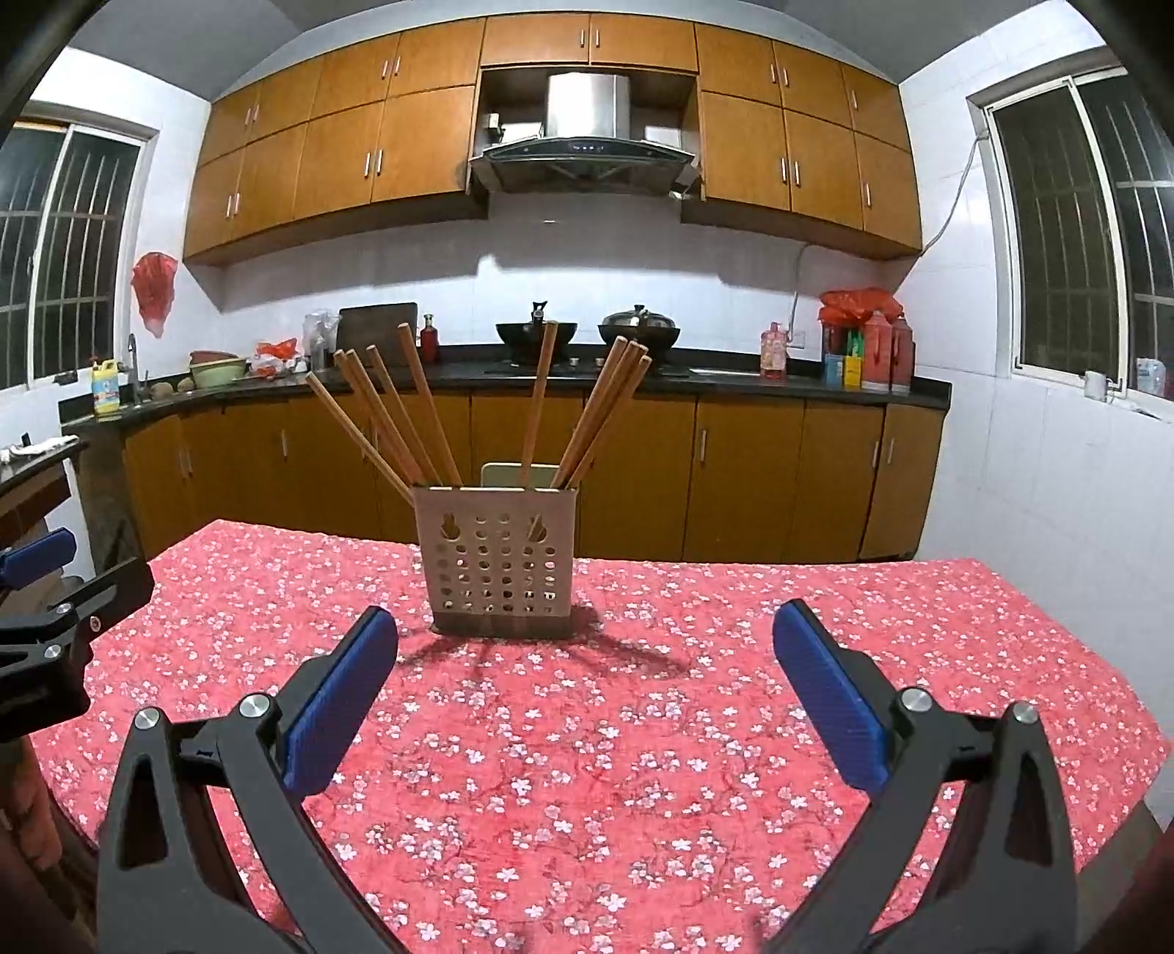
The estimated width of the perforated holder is 12.8 centimeters.
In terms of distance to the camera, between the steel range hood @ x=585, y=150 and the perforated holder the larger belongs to the steel range hood.
